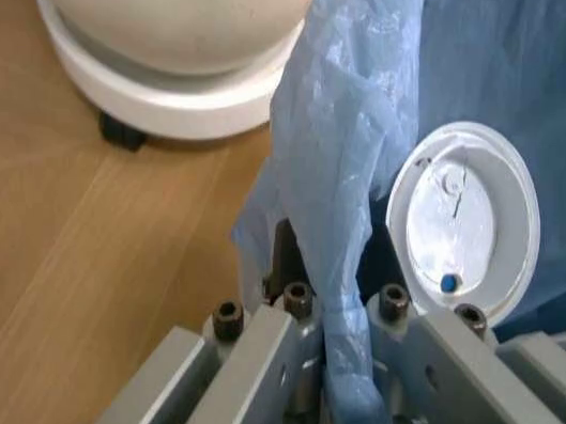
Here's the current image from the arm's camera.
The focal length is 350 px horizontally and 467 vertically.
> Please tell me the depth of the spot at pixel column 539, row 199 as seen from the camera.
about 190 millimetres
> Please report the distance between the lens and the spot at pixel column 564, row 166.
about 181 millimetres
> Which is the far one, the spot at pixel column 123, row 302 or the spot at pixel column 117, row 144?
the spot at pixel column 117, row 144
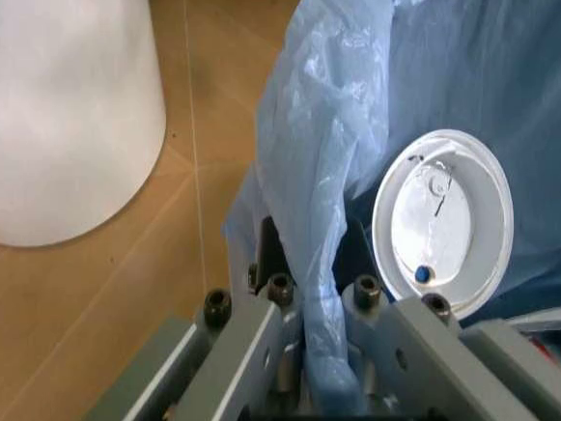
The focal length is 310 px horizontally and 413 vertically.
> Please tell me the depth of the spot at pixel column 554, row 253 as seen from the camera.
about 181 millimetres
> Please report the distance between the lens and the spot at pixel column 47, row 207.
about 394 millimetres
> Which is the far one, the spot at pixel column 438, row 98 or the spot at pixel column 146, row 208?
the spot at pixel column 146, row 208
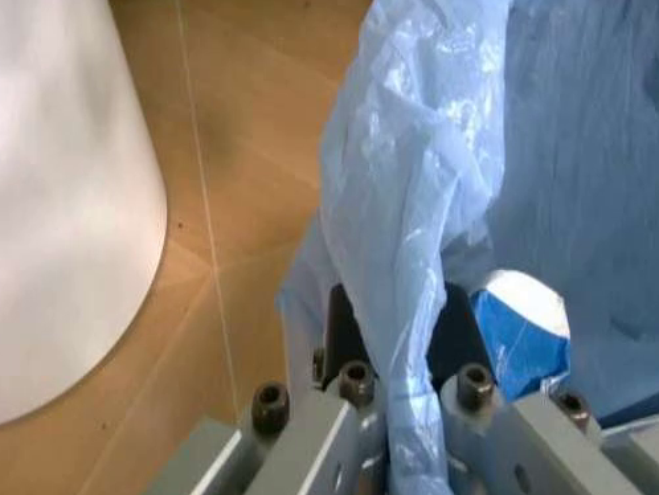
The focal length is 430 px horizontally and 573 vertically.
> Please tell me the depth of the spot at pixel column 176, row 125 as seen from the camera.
about 622 millimetres
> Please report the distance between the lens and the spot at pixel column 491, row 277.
about 197 millimetres
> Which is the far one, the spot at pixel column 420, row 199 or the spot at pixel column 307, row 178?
the spot at pixel column 307, row 178
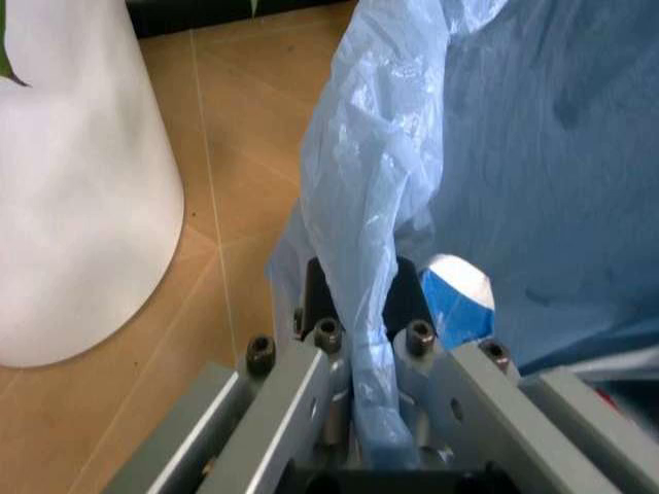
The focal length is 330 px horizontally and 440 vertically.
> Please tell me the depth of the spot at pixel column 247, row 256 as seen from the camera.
about 522 millimetres
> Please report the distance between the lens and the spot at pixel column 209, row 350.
about 461 millimetres
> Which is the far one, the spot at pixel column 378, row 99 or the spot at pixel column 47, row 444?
the spot at pixel column 47, row 444
